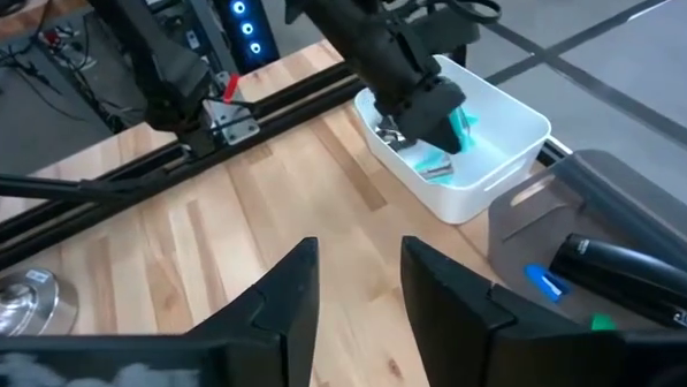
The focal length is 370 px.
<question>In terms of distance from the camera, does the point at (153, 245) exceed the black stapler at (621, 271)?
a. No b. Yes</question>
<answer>b. Yes</answer>
